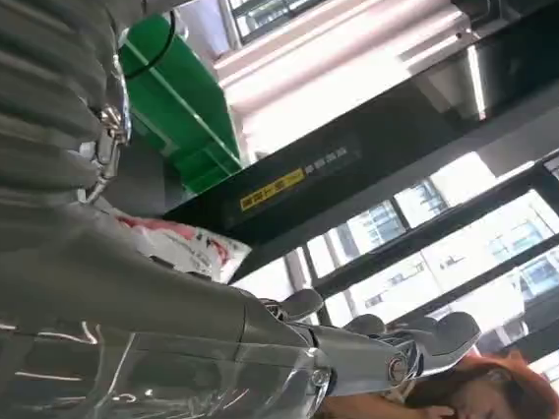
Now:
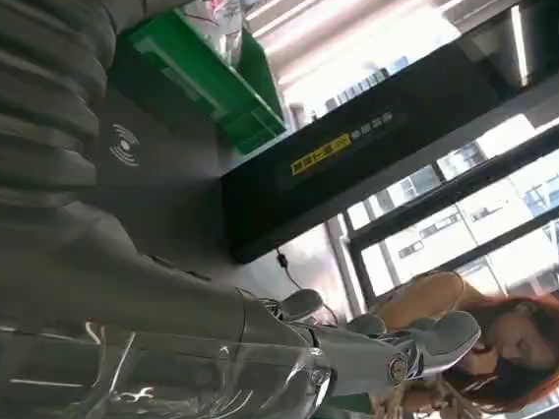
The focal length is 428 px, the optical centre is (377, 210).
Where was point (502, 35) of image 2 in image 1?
[458, 73]
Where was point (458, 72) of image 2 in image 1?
[415, 108]
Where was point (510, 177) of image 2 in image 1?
[474, 225]
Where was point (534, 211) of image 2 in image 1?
[499, 260]
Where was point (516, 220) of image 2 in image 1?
[481, 268]
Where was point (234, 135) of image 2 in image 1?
[184, 173]
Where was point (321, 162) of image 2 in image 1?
[273, 197]
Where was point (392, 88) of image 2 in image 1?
[345, 123]
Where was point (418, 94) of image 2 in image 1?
[375, 129]
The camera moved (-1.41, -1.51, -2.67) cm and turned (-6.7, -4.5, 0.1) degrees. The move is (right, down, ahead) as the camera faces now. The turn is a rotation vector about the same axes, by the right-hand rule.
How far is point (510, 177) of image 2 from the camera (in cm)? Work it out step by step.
Same point in image 1: (474, 225)
Lens distortion: small
Without the rotation = (474, 225) rotated by (6.7, 4.5, -0.1) degrees = (510, 174)
Shift in y = 174 - 177 = -3 px, too small to triangulate
Depth ≈ 334.4 cm
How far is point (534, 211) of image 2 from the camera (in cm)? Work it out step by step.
Same point in image 1: (499, 260)
Lens distortion: small
Without the rotation = (499, 260) rotated by (6.7, 4.5, -0.1) degrees = (535, 210)
Shift in x = 535 - 534 = 1 px, too small to triangulate
Depth ≈ 314.6 cm
